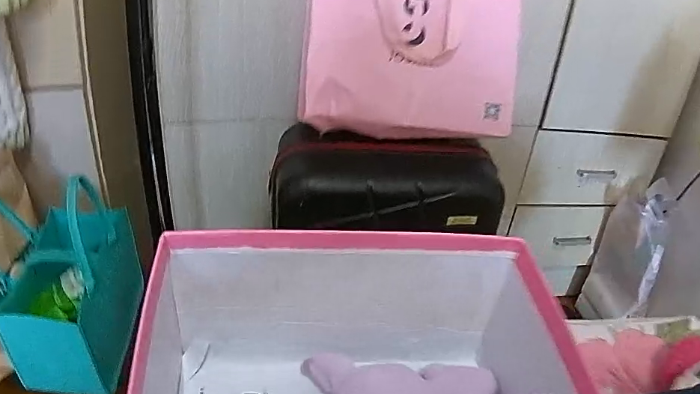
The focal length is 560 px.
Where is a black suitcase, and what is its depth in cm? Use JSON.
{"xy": [341, 178], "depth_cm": 79.6}
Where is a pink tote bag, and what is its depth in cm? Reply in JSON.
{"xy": [408, 50], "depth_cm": 76.6}
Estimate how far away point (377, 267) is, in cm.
31.4
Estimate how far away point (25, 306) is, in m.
0.78
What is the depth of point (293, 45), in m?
0.84
